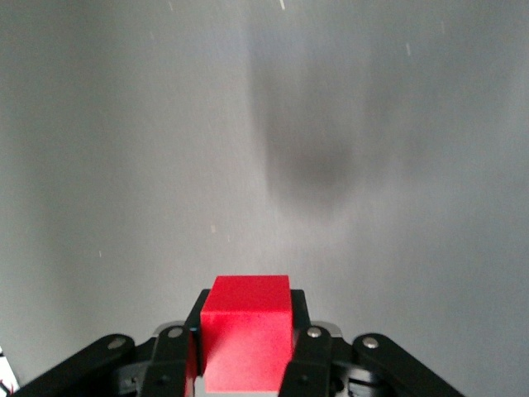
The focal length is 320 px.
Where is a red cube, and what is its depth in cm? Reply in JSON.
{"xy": [246, 331], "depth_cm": 11.9}
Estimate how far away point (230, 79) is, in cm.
19.0
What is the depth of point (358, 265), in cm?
21.8
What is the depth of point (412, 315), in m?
0.224
